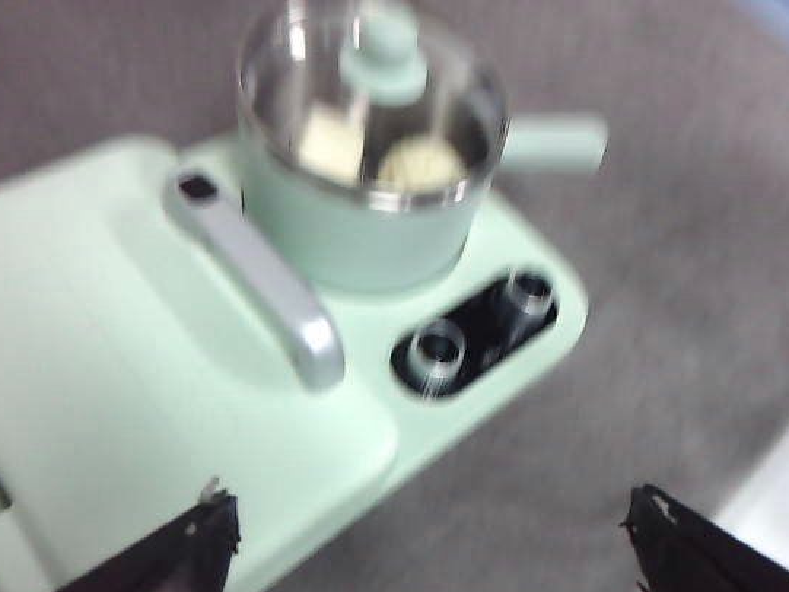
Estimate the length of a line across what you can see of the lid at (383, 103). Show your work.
Actual size: about 15.5 cm
Opposite edges: (242, 48), (501, 150)
Size in the image = sqrt((501 - 242)^2 + (150 - 48)^2) = 278 px
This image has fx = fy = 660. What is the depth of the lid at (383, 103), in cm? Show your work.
Depth = focal length * actual size / size in the image = 660 * 15.5 / 278 = 36.8 cm
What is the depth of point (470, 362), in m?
0.407
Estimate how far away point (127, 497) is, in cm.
29.7
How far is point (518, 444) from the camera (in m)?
0.453
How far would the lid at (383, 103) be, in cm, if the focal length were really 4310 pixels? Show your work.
Depth = focal length * actual size / size in the image = 4310 * 15.5 / 278 = 240.3 cm
